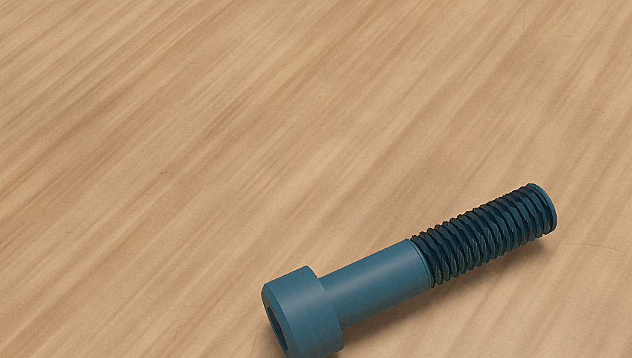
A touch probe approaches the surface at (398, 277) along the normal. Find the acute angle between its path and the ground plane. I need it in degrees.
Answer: 51°
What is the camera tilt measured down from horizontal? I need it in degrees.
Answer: 48°
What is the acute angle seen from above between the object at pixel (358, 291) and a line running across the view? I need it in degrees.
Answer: 26°
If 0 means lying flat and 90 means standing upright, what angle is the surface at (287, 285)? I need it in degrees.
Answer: 17°
